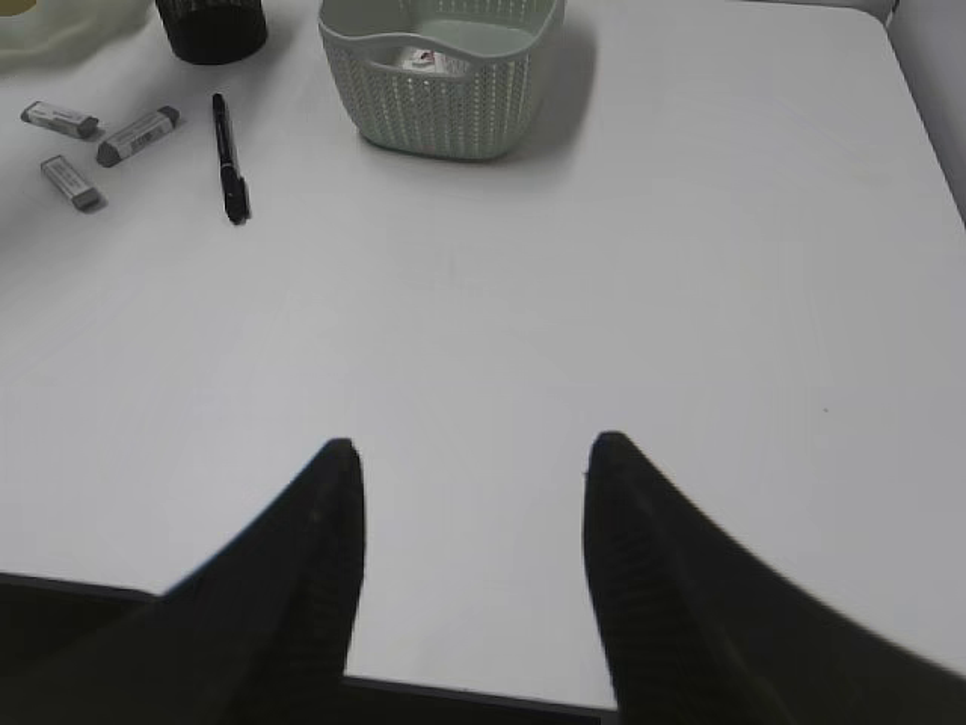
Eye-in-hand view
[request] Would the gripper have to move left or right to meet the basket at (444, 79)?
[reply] Left.
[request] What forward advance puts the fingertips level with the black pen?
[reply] About 391 mm.
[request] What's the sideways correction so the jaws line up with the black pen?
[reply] 154 mm to the left.
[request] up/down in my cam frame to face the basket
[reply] Up.
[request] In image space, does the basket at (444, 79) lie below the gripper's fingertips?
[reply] No.
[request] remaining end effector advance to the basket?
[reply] About 377 mm.
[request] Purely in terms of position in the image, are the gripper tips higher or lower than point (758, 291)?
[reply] Lower.
